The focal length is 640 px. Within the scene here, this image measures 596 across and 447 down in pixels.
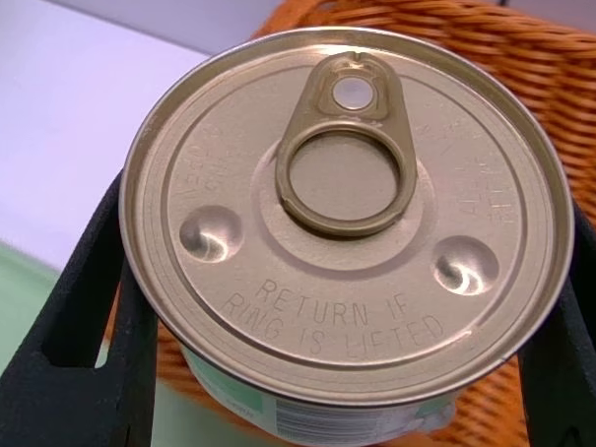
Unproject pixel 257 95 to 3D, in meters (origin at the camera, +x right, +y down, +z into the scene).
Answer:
(-0.007, -0.022, 0.107)

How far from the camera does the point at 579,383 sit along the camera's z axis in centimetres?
8.6

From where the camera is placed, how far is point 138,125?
1.178ft

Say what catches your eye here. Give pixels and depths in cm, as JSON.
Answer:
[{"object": "small tin can", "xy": [345, 215], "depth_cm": 9.4}]

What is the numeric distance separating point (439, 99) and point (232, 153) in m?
0.036

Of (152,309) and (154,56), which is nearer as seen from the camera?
(152,309)

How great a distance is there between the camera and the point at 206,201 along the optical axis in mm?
97

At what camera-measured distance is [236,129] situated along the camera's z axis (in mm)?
103

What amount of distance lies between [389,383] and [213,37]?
324mm

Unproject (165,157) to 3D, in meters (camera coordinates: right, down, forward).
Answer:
(-0.021, -0.011, 0.100)

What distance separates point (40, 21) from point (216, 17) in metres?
0.133

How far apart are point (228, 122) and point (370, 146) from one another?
24 millimetres

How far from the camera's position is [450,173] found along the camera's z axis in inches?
3.95

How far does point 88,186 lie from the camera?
33.4 centimetres

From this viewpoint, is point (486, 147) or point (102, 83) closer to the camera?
point (486, 147)

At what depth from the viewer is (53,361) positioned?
0.087 meters

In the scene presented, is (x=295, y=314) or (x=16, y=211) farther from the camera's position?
(x=16, y=211)

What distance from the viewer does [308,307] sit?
89 mm
